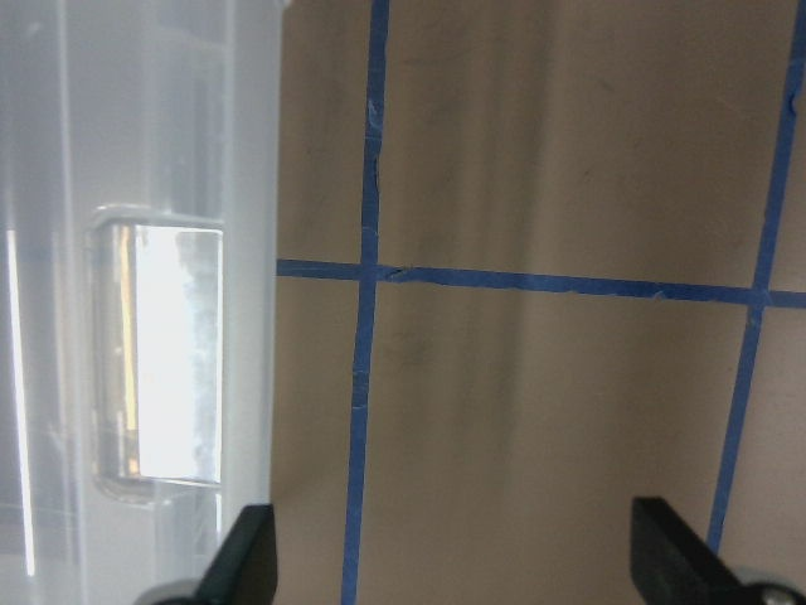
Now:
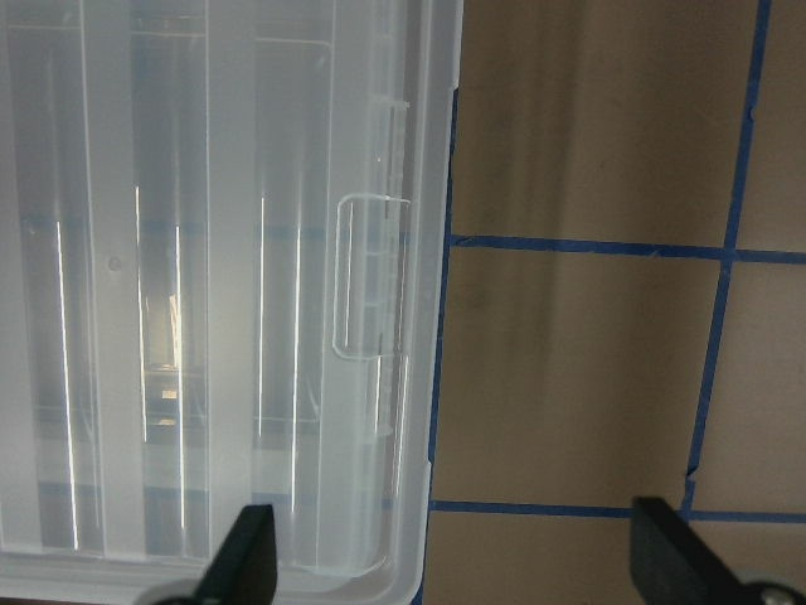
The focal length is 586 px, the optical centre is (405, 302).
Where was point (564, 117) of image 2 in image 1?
[535, 105]
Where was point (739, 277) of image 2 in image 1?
[773, 328]
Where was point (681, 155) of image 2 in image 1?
[697, 160]
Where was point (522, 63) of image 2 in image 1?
[475, 27]
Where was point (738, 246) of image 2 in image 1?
[772, 286]
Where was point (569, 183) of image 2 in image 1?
[542, 196]
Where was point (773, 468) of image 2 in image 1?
out of view
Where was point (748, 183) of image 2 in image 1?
[787, 200]
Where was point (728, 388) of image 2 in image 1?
[755, 476]
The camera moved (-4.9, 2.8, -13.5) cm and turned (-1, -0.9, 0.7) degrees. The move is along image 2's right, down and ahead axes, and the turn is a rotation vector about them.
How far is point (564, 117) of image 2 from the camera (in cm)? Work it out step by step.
Same point in image 1: (535, 105)
Lens distortion: small
Corrected for the turn = (535, 105) rotated by (1, 0.9, -0.7) degrees = (543, 91)
Parallax in y = 91 - 117 = -26 px
Pixels from centre = 91 - 302 = -211 px
Depth = (focal length * move down - pixels from centre * move ahead) / parallax = (586 * 2.8 - (-211) * (-13.5)) / (-26) = (1640.8 - 2848.5) / (-26) = -1207.7 / (-26) = 46.5 cm
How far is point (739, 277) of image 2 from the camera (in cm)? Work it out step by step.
Same point in image 1: (773, 328)
Lens distortion: small
Corrected for the turn = (773, 328) rotated by (1, 0.9, -0.7) degrees = (786, 313)
Parallax in x = 786 - 739 = 47 px
Pixels from centre = 786 - 405 = 381 px
Depth = (focal length * move right - pixels from centre * move ahead) / parallax = (586 * (-4.9) - 381 * (-13.5)) / 47 = (-2871.4 - (-5143.5)) / 47 = 2272.1 / 47 = 48.3 cm
